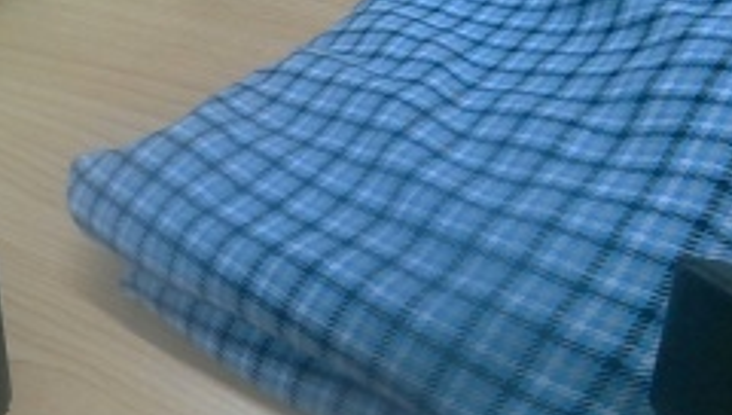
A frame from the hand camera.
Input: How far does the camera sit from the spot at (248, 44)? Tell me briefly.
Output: 28.8 centimetres, roughly.
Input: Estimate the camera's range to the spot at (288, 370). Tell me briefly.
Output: Depth: 14.6 centimetres.
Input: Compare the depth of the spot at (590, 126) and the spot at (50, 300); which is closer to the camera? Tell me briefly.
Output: The spot at (590, 126).
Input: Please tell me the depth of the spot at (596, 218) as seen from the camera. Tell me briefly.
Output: I'd say 13.2 centimetres.
